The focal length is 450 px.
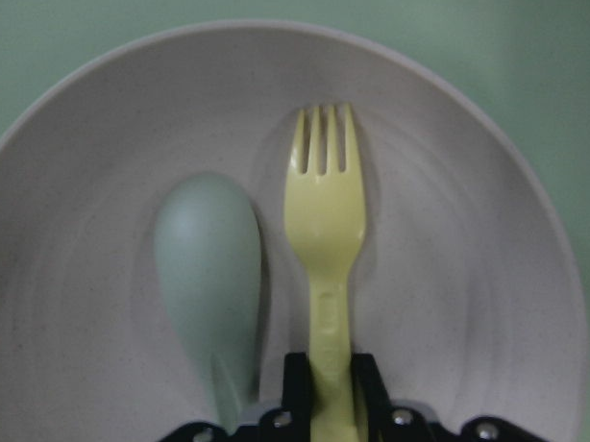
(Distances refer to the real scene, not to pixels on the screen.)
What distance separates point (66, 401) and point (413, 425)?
122mm

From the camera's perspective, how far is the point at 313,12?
0.516 ft

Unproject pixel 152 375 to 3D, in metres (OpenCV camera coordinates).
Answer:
(-0.052, 0.056, 0.161)

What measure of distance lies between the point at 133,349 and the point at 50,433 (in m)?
0.039

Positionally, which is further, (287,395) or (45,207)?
(45,207)

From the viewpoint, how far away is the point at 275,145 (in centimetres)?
15.7

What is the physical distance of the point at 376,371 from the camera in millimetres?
143

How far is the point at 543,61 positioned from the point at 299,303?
0.120 meters

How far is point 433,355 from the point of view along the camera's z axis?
0.157 metres

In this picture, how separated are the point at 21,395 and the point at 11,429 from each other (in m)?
0.011

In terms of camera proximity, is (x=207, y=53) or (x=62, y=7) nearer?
(x=207, y=53)

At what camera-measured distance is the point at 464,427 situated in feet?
0.354

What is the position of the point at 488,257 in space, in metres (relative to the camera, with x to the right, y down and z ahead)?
(0.067, 0.013, 0.154)

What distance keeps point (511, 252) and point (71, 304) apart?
15.3 centimetres

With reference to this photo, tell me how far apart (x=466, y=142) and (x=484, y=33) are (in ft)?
0.153

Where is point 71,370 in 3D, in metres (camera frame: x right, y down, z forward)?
(-0.080, 0.054, 0.160)

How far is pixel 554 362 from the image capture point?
0.139 meters

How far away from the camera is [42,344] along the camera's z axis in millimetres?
156

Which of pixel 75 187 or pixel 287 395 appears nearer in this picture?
pixel 287 395

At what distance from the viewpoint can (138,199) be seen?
0.159m

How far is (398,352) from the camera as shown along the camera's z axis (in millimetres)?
158
